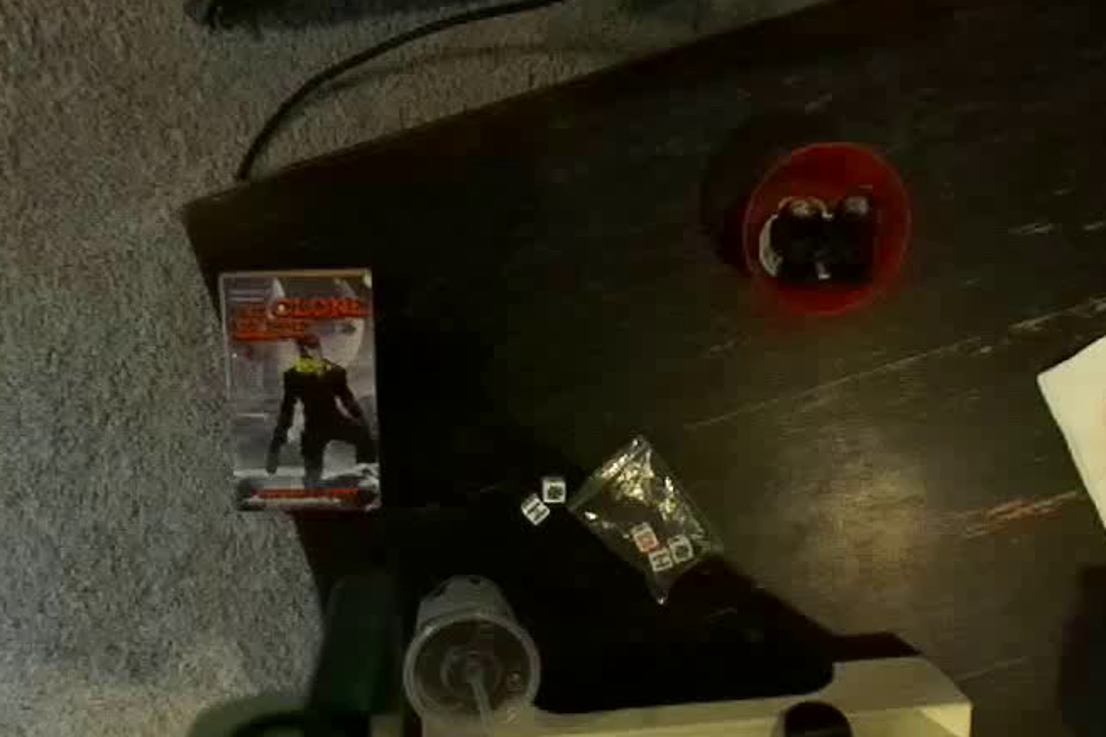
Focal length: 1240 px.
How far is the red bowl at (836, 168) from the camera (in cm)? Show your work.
True span ~ 11.8 cm
Edges: (826, 144), (826, 313)
Span in the image = 313 - 144 = 169 px
Depth = focal length * true span / span in the image = 1240 * 11.8 / 169 = 86.6 cm
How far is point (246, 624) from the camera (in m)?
1.372
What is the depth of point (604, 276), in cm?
91.5
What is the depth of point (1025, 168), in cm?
91.3
